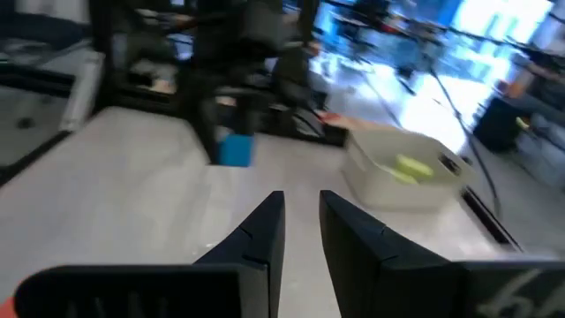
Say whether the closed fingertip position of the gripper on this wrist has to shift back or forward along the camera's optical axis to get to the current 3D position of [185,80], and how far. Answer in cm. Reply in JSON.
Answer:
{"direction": "forward", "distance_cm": 14.8}

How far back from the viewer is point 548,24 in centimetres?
314.8

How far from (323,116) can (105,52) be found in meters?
0.453

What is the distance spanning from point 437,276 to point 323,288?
319mm

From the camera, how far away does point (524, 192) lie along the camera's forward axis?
2.366 m

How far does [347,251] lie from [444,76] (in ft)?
15.093

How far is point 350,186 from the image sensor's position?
50.4 centimetres

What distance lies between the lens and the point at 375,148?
0.553m

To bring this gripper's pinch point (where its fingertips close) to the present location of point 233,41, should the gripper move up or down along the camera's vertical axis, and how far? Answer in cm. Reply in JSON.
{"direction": "up", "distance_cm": 12.4}

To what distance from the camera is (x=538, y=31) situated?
3246 mm

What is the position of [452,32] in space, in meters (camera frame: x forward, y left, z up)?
(3.692, -2.228, 1.606)

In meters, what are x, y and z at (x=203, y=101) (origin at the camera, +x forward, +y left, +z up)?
(0.257, 0.069, 0.049)

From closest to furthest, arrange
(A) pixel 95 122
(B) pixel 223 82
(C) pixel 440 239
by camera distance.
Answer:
1. (B) pixel 223 82
2. (C) pixel 440 239
3. (A) pixel 95 122

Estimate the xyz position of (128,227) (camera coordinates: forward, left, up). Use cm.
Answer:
(34.5, 18.4, -8.6)

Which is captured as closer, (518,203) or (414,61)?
(518,203)

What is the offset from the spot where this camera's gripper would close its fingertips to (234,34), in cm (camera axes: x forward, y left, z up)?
(15.2, 5.3, 13.0)

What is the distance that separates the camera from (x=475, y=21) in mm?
3615

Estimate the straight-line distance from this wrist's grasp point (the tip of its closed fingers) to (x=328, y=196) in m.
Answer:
0.013

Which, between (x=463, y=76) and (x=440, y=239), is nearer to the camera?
(x=440, y=239)

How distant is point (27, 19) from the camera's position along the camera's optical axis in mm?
1825

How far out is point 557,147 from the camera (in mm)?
2819

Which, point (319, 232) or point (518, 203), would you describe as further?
point (518, 203)

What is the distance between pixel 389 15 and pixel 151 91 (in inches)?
153.07

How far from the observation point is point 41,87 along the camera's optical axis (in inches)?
22.07

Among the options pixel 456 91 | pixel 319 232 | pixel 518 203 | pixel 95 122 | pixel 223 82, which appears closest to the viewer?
pixel 223 82

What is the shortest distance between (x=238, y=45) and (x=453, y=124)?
12.158 feet

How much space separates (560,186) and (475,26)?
2.213 metres
